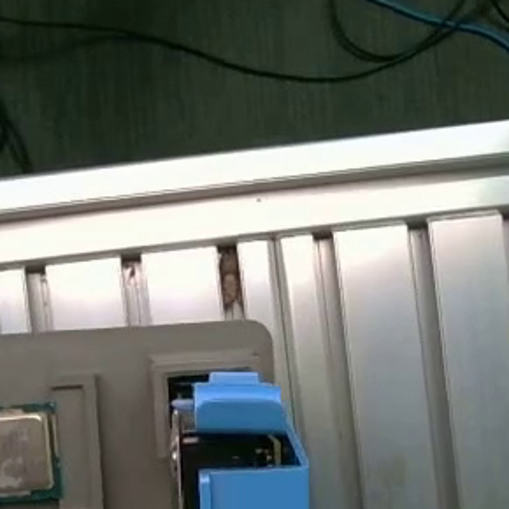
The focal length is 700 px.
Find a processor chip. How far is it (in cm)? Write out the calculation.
Position in the image: (11, 441)
Edge pixels: (7, 409), (16, 501)
Span in pixels = √((16 - 7)² + (501 - 409)²) = 92 px
Real span ≈ 3.6 cm
Depth = focal length · real span / span in pixels = 700 · 3.6 / 92 = 27.4 cm
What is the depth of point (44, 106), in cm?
111.8
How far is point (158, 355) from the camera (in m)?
0.279
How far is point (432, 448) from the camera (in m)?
0.290
